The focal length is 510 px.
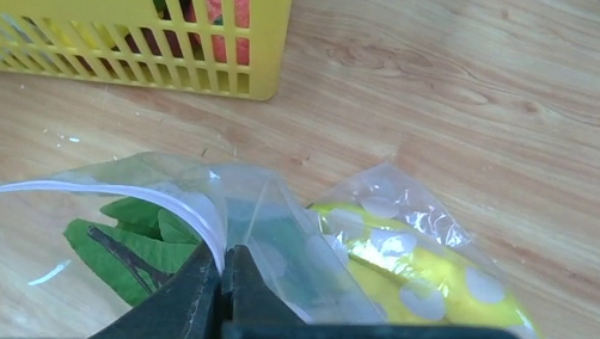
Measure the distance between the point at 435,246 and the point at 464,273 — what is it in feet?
0.082

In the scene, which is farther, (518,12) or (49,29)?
(518,12)

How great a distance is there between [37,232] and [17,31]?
0.478 feet

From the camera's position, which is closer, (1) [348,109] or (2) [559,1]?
(1) [348,109]

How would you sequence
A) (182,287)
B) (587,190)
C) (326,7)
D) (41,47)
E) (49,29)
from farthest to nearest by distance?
(326,7) > (587,190) > (41,47) > (49,29) > (182,287)

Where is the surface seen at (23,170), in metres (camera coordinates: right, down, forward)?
(-0.218, 0.000, 0.382)

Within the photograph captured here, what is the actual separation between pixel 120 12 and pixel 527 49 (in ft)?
1.036

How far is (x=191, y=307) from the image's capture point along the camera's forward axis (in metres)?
0.092

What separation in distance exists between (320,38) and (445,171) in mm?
145

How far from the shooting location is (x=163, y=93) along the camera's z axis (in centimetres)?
40.7

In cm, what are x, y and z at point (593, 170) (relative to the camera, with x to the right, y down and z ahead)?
(21.2, 0.1, 39.7)

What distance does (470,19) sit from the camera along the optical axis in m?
0.437

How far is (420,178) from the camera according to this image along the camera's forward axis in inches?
15.37

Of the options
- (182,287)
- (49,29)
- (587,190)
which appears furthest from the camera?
(587,190)

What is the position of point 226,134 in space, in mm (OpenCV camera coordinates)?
(-58, -27, 397)

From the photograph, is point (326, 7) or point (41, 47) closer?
point (41, 47)

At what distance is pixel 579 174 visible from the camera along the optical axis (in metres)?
0.396

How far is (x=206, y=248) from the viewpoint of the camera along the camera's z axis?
0.133 m

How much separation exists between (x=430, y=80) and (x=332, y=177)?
11.2cm

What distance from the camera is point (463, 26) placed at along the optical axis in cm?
43.5

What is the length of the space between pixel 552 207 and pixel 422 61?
145 mm

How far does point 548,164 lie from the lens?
39.8 cm

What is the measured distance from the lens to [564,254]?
1.232 ft
